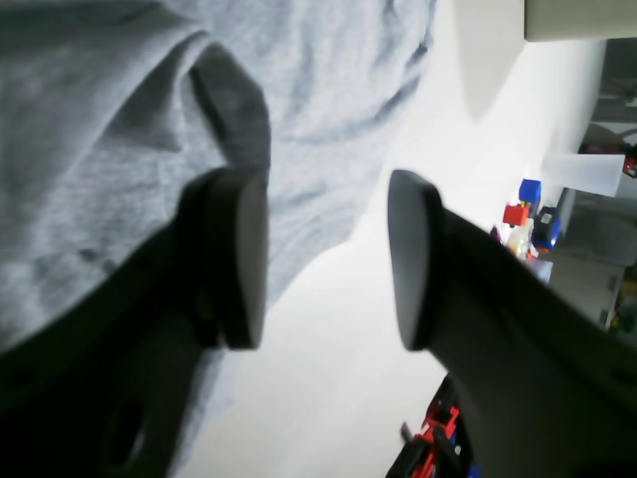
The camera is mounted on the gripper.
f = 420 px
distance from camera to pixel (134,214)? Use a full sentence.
The depth of pixel (134,214) is 6.8 inches.

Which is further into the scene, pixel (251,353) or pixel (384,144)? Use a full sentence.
Depth comparison of pixel (251,353) and pixel (384,144): the farther is pixel (384,144).

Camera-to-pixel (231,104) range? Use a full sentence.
In this image, the depth of pixel (231,104) is roughly 8.0 inches.

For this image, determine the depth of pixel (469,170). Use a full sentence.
The range from the camera to pixel (469,170) is 21.2 inches.

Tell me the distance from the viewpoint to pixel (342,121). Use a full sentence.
Pixel (342,121) has a depth from the camera of 11.2 inches.

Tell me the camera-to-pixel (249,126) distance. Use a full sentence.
The camera sees pixel (249,126) at a depth of 8.4 inches.

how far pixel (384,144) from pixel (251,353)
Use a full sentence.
The straight-line distance between pixel (384,144) and pixel (251,353) is 7.5 inches.

